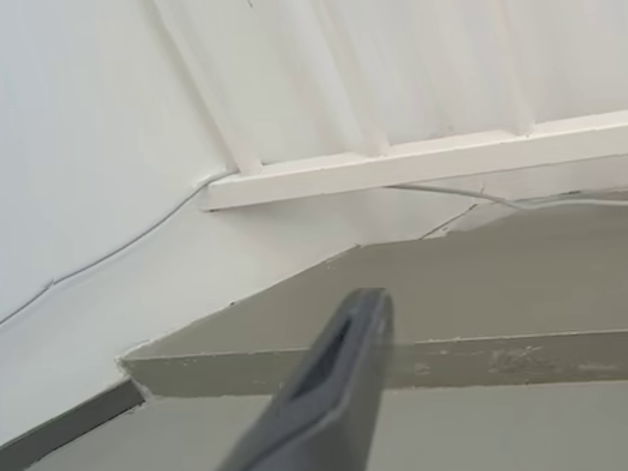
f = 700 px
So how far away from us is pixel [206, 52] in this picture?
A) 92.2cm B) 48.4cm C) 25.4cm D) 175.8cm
A)
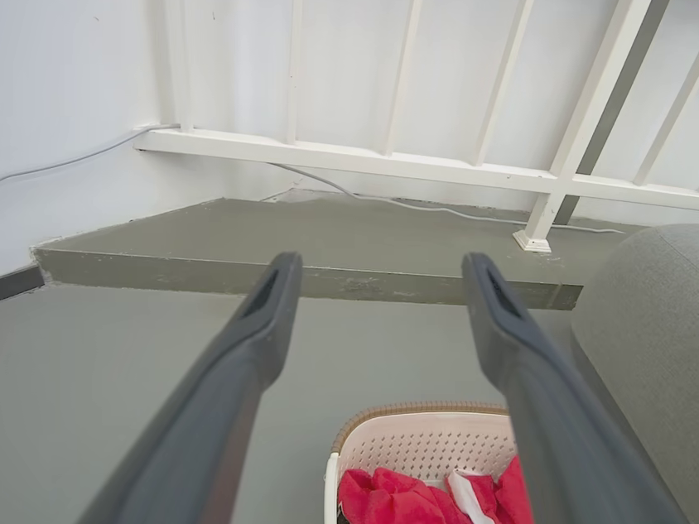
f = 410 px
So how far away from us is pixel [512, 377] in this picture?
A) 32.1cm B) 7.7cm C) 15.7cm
B)
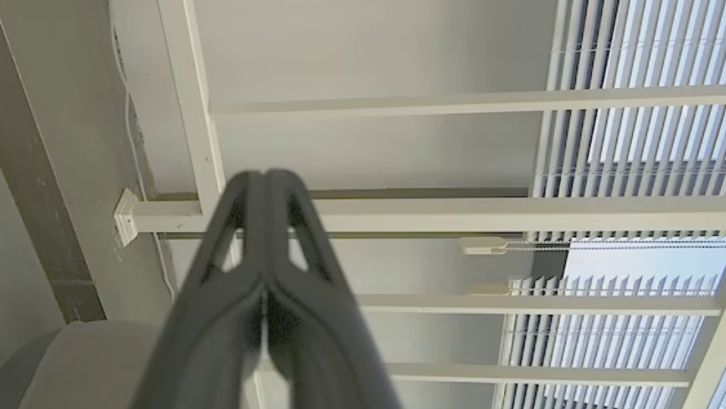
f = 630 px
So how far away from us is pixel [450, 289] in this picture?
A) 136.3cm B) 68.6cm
A)
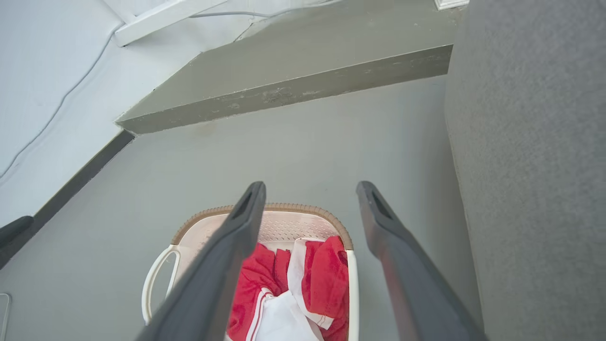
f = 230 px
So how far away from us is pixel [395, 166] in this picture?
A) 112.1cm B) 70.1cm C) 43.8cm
C)
